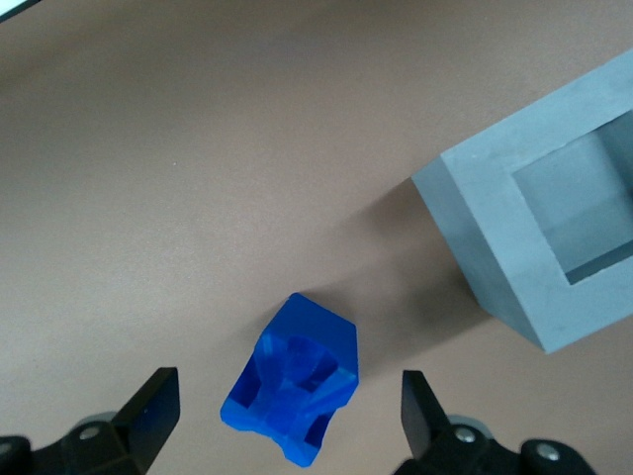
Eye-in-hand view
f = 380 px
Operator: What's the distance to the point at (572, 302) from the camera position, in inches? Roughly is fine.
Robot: 6in
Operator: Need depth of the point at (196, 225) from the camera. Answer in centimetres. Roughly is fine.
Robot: 24cm
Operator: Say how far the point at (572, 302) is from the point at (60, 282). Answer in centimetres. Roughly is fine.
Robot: 29cm
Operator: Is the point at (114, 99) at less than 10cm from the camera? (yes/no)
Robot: no
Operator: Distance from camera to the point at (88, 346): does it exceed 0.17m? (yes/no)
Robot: yes
